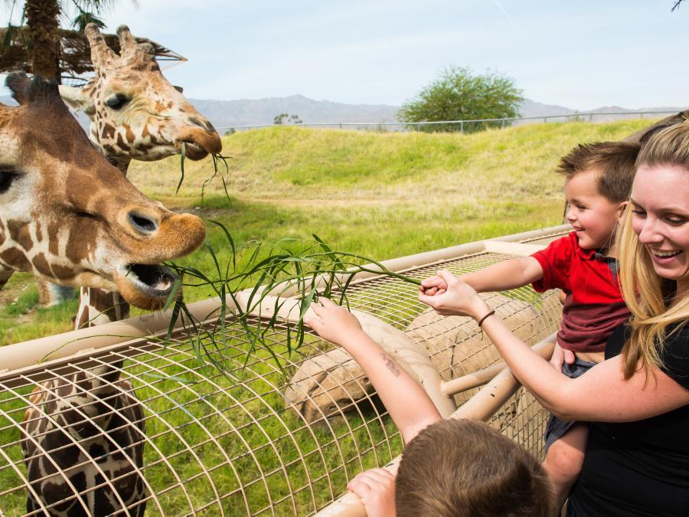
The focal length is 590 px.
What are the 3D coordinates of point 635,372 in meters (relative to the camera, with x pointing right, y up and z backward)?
(0.74, -0.29, -1.55)

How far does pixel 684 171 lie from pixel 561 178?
17058 mm

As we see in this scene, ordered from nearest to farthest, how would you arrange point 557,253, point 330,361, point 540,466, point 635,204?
point 540,466 → point 635,204 → point 557,253 → point 330,361

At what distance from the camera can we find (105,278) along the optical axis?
233 centimetres

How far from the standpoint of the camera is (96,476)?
2661 millimetres

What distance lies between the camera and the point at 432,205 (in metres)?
14.4

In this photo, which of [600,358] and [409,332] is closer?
[600,358]

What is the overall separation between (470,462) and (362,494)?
0.95 ft

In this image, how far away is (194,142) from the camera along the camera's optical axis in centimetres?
390

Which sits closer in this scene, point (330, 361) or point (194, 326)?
point (194, 326)

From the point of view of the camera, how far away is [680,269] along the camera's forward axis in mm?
1631

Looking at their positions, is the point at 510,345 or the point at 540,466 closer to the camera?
the point at 540,466

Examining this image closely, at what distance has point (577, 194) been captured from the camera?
8.23 ft

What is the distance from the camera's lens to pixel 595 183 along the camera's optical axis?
2.46 metres

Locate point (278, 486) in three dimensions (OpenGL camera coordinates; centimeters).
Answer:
(-46, -158, -409)

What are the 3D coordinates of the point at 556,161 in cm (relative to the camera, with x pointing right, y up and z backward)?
(699, 322, -2000)

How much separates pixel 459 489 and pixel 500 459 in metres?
0.10

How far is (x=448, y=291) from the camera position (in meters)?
1.91

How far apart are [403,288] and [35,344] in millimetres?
1917

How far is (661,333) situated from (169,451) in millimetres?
3802

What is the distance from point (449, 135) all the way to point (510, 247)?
74.9 feet

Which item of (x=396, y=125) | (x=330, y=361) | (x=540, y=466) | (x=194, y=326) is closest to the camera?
(x=540, y=466)

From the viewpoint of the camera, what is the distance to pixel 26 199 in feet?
7.76
